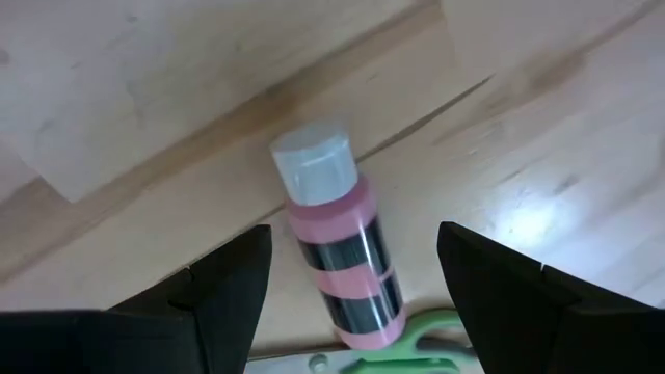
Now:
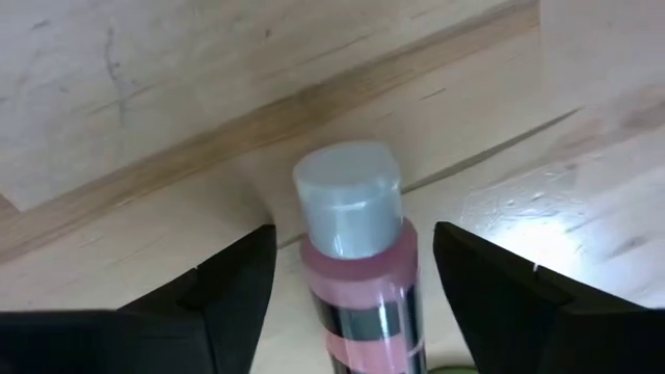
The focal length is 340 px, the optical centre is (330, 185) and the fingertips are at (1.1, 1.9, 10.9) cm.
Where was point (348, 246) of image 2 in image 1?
[318, 193]
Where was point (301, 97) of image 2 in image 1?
[268, 93]
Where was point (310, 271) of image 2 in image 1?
[293, 218]
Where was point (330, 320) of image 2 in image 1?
[314, 259]
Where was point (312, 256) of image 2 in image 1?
[293, 208]
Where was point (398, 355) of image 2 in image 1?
[371, 280]
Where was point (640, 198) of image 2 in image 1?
[562, 145]
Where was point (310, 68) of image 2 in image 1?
[273, 70]
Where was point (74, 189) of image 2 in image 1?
[109, 182]
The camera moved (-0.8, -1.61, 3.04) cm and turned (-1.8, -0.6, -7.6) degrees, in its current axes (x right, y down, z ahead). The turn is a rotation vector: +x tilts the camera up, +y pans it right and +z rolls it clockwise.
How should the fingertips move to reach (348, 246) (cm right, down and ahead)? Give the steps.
Match in image 1: (318, 193)
Lens distortion: small
With the camera's turn undone = (318, 193) rotated by (1.8, 0.6, 7.6) degrees = (321, 181)
Disparity in y = 181 − 246 = -65 px
Pixels from centre = 181 − 185 = -4 px
Depth = (focal length × move down − pixels from centre × move ahead) ÷ disparity = (340 × (-1.61) − (-4) × 3.04) ÷ (-65) = (-547.4 − (-12.16)) ÷ (-65) = -535.24 ÷ (-65) = 8.2 cm
Right of the camera = (x − centre x) × depth ÷ focal length = (348 − 330) × 8.2 ÷ 340 = 0.4 cm
Down from the camera = (y − centre y) × depth ÷ focal length = (246 − 185) × 8.2 ÷ 340 = 1.5 cm
From the fingertips = (right, down, depth) − fingertips = (0.4, 1.5, 8.2) − (1.1, 1.9, 10.9) = (-0.7, -0.4, -2.7) cm
Would closing now pinch that exact spot? maybe
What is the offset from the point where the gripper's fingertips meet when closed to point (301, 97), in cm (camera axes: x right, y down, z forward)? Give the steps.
Match in image 1: (268, 93)
Lens distortion: small
With the camera's turn undone = (268, 93) rotated by (1.8, 0.6, 7.6) degrees = (285, 74)
Disparity in y = 74 − 97 = -23 px
Pixels from centre = 74 − 185 = -111 px
Depth = (focal length × move down − pixels from centre × move ahead) ÷ disparity = (340 × (-1.61) − (-111) × 3.04) ÷ (-23) = (-547.4 − (-337.44)) ÷ (-23) = -209.96 ÷ (-23) = 9.1 cm
Right of the camera = (x − centre x) × depth ÷ focal length = (301 − 330) × 9.1 ÷ 340 = -0.8 cm
Down from the camera = (y − centre y) × depth ÷ focal length = (97 − 185) × 9.1 ÷ 340 = -2.4 cm
From the fingertips = (right, down, depth) − fingertips = (-0.8, -2.4, 9.1) − (1.1, 1.9, 10.9) = (-1.9, -4.3, -1.8) cm
Would closing now pinch that exact spot? no
